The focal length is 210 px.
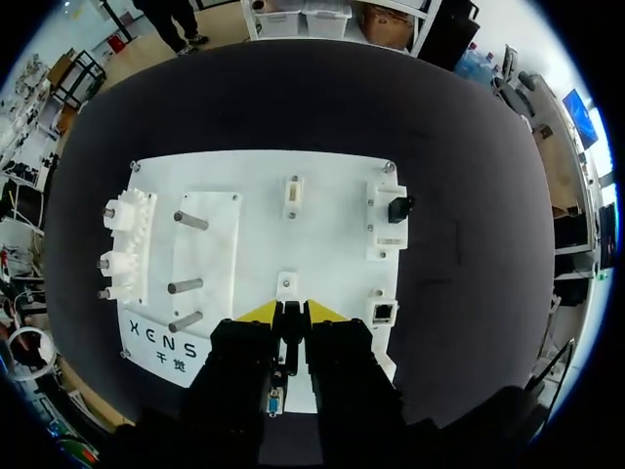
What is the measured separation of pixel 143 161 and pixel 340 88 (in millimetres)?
250

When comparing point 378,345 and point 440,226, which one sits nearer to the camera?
point 378,345

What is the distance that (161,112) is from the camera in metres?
0.202

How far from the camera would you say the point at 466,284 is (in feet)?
0.543

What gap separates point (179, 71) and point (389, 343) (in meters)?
0.457

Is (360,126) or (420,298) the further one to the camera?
(360,126)

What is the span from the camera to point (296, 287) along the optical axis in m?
0.162

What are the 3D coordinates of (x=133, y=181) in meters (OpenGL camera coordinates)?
(-0.201, 0.056, -0.182)

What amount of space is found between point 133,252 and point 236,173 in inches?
5.29

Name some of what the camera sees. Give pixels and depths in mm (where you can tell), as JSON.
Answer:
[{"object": "slim dark plug", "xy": [290, 333]}, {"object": "Ethernet socket", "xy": [381, 313], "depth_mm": 142}]

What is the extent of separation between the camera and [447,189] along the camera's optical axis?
180 millimetres

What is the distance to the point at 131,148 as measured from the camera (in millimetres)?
196

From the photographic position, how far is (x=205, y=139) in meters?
0.193

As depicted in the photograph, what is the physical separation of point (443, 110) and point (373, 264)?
9.14 inches

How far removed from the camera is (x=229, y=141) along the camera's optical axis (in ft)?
0.627

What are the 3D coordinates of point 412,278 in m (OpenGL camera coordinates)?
(0.104, -0.047, -0.169)

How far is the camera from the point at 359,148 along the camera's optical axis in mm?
187
